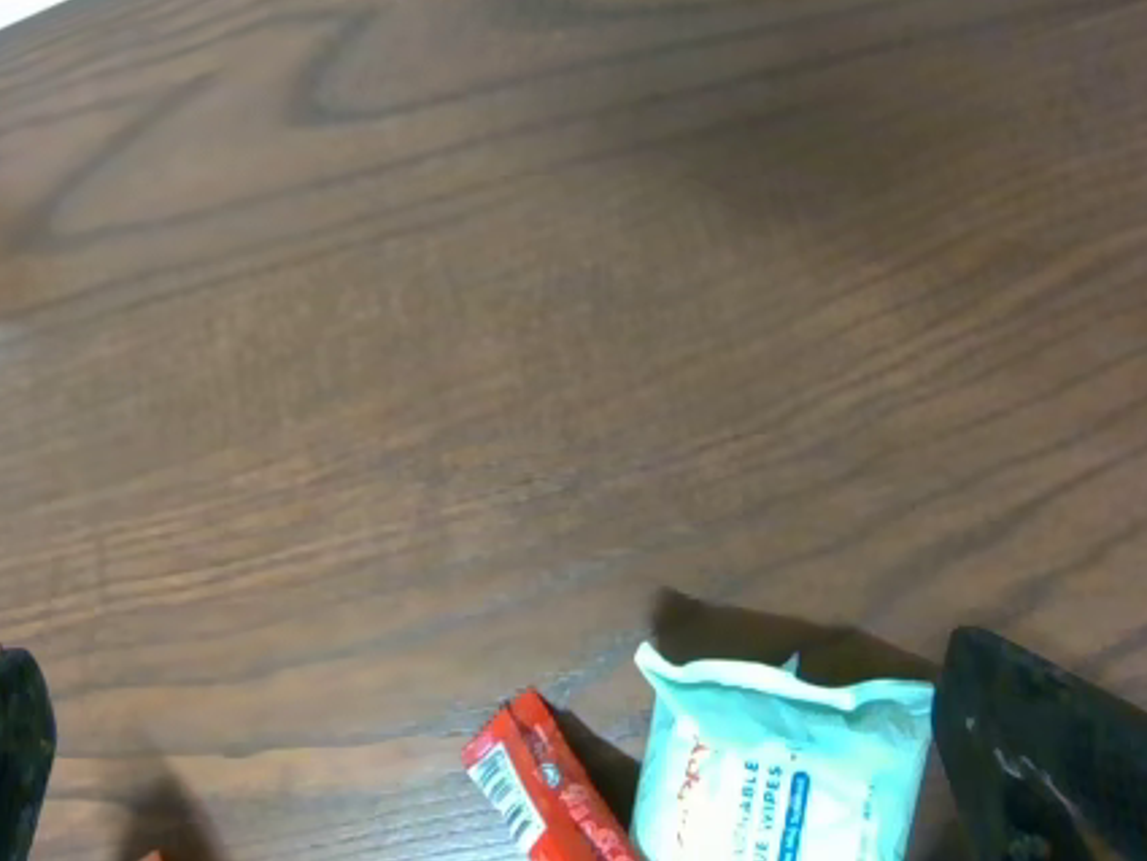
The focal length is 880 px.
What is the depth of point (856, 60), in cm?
28.8
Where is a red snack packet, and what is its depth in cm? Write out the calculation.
Pixel: (522, 765)
Endpoints: (512, 838), (592, 788)
Span in the image = sqrt((592 - 512)^2 + (838 - 788)^2) = 94 px
True span: about 2.8 cm
Depth = focal length * true span / span in the image = 880 * 2.8 / 94 = 26.2 cm
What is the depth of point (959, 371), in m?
0.266
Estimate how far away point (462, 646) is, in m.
0.295
